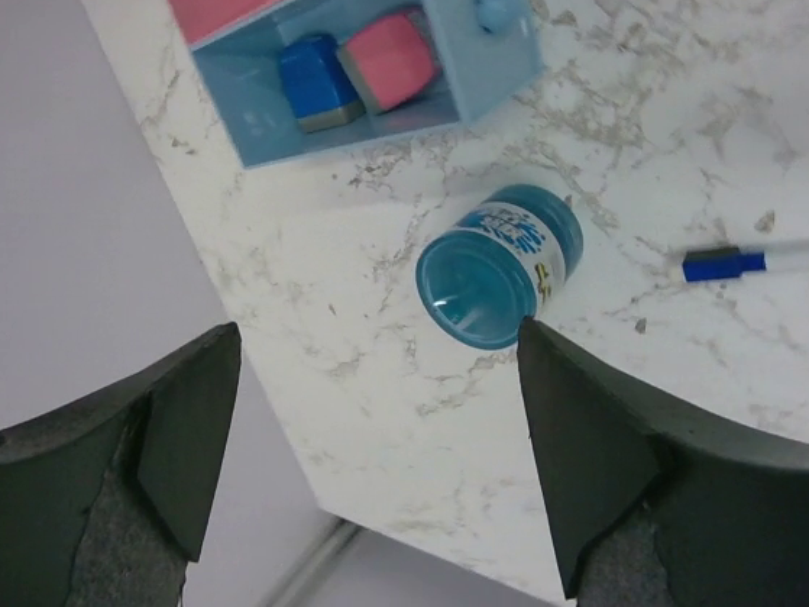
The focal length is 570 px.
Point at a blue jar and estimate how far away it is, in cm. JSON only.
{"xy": [500, 267], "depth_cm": 26.2}
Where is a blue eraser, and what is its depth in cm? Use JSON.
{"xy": [316, 78], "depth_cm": 33.5}
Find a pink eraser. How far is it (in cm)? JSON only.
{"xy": [391, 57], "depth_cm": 29.4}
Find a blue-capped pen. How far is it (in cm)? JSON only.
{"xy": [767, 260], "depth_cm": 25.5}
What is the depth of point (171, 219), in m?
0.558
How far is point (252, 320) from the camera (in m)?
0.572
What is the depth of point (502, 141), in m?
0.309
